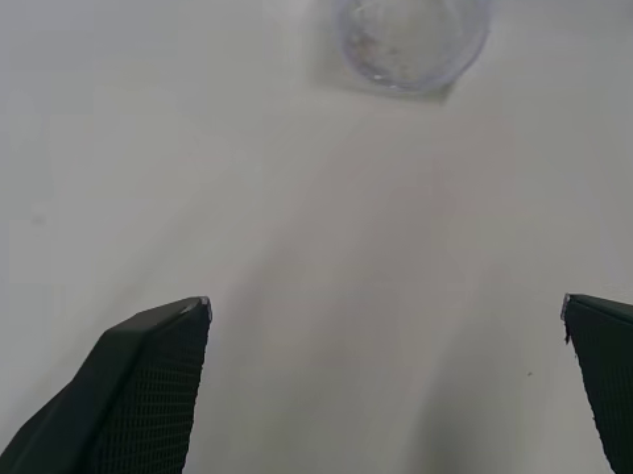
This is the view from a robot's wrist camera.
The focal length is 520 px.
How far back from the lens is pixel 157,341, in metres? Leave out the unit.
0.077
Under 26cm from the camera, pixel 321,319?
Yes
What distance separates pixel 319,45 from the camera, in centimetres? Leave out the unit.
25.4
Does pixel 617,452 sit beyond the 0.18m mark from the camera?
No
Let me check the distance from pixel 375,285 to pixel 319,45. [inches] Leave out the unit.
5.2
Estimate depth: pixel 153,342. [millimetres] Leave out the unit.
76
